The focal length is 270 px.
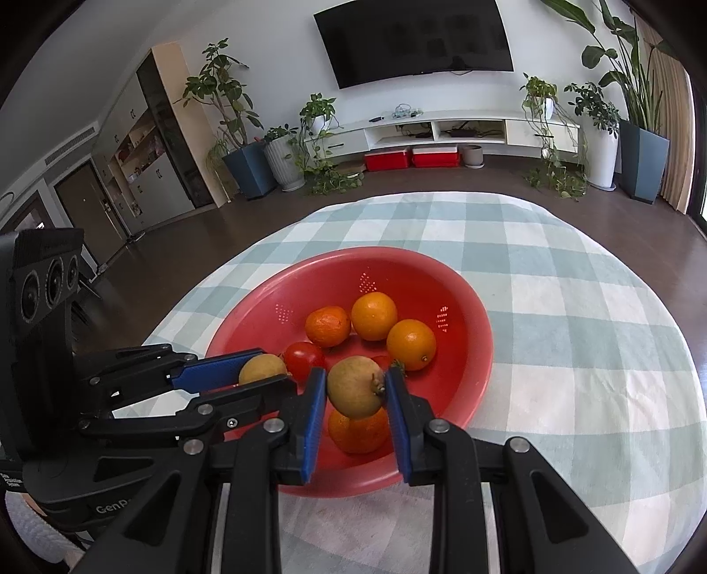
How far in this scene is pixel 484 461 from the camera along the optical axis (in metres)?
0.066

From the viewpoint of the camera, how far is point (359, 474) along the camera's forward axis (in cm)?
10.3

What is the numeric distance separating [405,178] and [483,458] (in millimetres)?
1953

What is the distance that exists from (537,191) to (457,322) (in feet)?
5.444

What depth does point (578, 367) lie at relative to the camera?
0.151 m

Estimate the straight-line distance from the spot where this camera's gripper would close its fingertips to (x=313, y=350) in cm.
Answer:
8.2

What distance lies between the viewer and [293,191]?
217.5 cm

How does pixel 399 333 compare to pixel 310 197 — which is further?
pixel 310 197

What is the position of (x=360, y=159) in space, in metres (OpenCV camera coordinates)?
(0.055, -1.254, 2.065)

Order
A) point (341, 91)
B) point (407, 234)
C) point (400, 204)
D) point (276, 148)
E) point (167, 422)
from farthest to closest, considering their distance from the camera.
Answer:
point (276, 148) > point (341, 91) > point (400, 204) > point (407, 234) > point (167, 422)

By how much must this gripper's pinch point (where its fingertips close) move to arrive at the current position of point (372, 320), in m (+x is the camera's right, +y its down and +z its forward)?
(0.013, -0.026, 0.080)

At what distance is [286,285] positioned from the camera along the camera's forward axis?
0.234 meters

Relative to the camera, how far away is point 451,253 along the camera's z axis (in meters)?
0.287

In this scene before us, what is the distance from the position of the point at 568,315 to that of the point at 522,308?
0.047 meters

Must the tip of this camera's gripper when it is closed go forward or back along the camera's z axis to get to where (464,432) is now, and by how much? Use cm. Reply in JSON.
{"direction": "back", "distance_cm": 5.5}

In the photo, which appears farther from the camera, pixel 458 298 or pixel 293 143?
pixel 293 143

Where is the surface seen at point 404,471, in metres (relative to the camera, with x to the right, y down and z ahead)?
(0.015, 0.050, 0.070)

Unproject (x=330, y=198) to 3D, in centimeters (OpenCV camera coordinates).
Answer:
(-16.8, -77.6, 181.7)

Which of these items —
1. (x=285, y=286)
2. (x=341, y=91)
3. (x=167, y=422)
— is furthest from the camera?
(x=341, y=91)

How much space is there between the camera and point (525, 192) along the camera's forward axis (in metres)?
1.272

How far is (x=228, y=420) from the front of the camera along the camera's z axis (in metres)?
0.101

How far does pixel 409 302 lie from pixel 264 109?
8.610ft

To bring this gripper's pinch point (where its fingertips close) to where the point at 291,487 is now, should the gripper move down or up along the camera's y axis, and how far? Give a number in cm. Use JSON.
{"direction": "down", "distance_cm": 4.6}

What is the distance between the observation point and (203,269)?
1668 mm

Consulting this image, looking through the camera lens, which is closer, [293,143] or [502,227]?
[502,227]

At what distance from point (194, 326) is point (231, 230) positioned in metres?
1.974

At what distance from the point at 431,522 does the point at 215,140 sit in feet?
11.052
